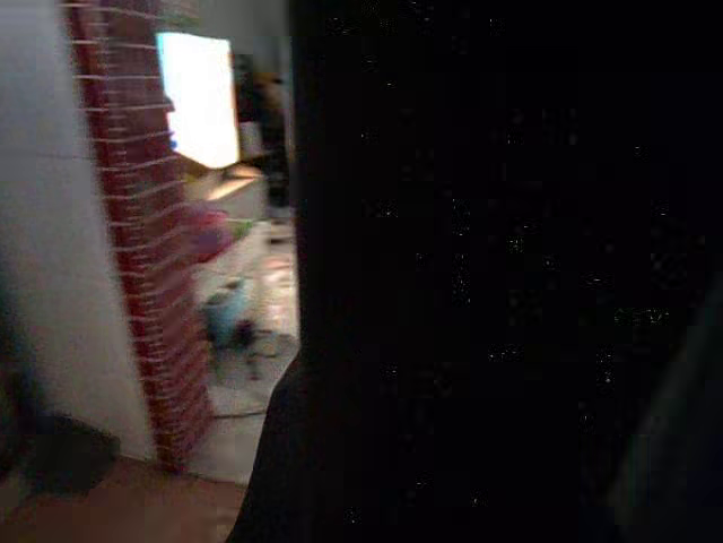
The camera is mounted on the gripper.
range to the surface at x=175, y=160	85.7 centimeters
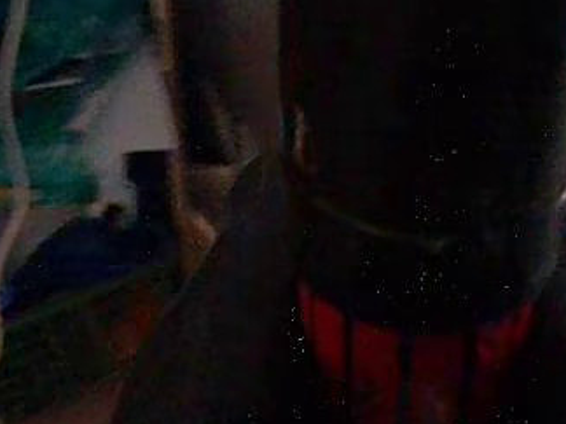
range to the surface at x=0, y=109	70.9 centimeters
